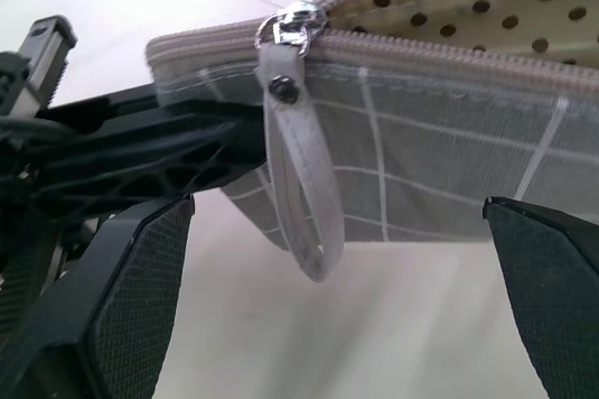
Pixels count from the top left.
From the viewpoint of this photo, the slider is 99 mm away.
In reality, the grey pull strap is 16 mm wide.
